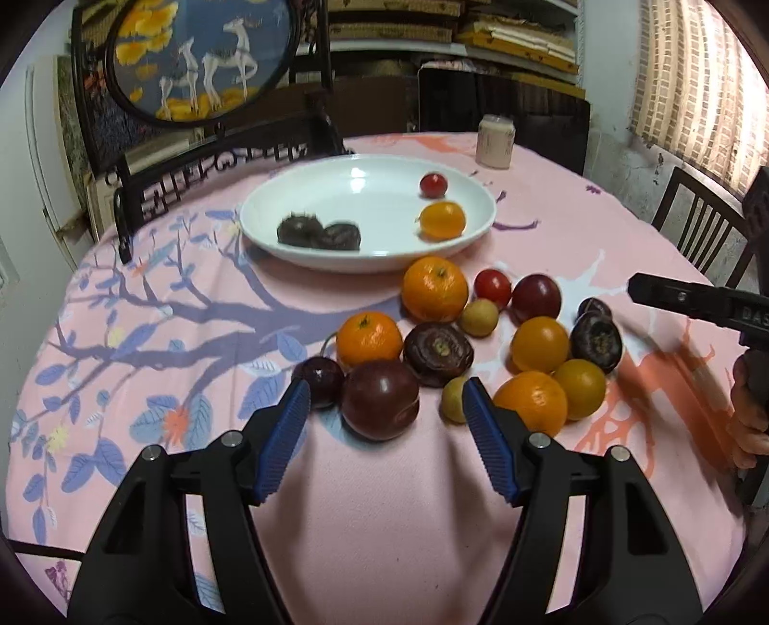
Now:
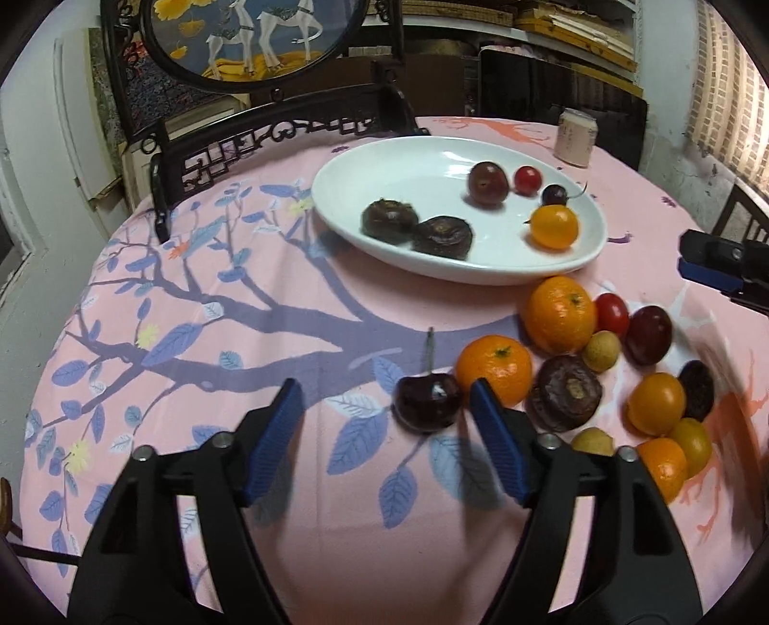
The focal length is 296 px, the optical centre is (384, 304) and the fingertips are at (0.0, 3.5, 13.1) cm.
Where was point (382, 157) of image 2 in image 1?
[302, 180]
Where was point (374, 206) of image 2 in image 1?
[286, 221]
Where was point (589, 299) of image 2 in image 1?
[461, 272]
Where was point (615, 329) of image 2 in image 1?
[494, 297]
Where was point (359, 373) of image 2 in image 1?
[266, 345]
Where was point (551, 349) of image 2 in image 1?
[425, 317]
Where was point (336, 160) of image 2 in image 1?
[262, 187]
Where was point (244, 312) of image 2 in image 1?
[188, 310]
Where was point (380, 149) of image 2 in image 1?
[300, 173]
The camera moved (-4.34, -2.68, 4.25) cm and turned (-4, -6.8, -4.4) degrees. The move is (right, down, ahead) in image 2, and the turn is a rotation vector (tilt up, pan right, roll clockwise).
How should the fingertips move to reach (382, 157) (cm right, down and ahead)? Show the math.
Same point in image 1: (302, 180)
Lens distortion: too large to triangulate
Depth by eye ≈ 29.4 cm
Right of the camera ≈ -0.2 cm
Down from the camera ≈ -16.1 cm
Offset = (right, down, depth) - fingertips = (-0.2, -16.1, 29.4) - (0.0, 3.5, 13.1) = (-0.2, -19.6, 16.3) cm
Between the fingers? no
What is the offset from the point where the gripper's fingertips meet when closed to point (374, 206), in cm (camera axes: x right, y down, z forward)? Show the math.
Same point in image 1: (286, 221)
Lens distortion: too large to triangulate
Depth by eye ≈ 19.9 cm
Right of the camera ≈ -0.7 cm
Down from the camera ≈ -6.9 cm
Offset = (right, down, depth) - fingertips = (-0.7, -6.9, 19.9) - (0.0, 3.5, 13.1) = (-0.7, -10.4, 6.8) cm
Between the fingers? no
